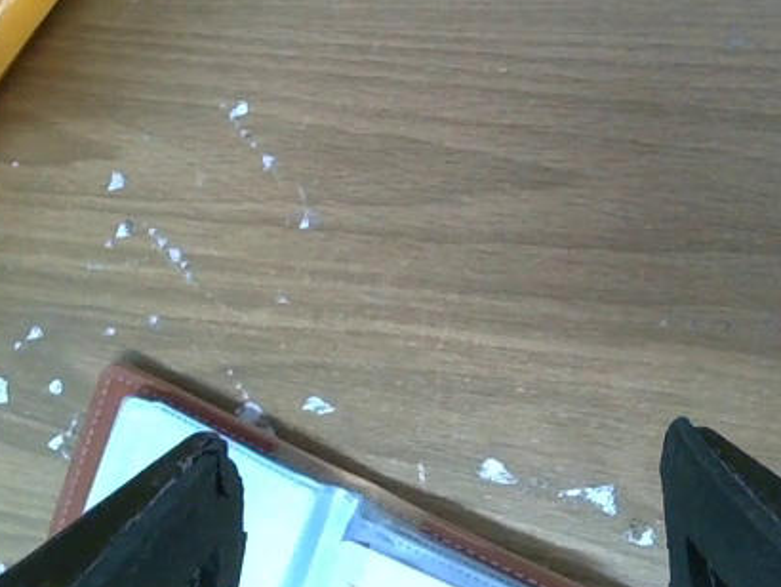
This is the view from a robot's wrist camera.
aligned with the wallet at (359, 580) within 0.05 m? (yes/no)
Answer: No
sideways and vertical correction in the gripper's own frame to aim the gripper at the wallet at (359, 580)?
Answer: 0.021 m left, 0.081 m down
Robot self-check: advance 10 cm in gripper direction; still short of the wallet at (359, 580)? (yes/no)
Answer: No
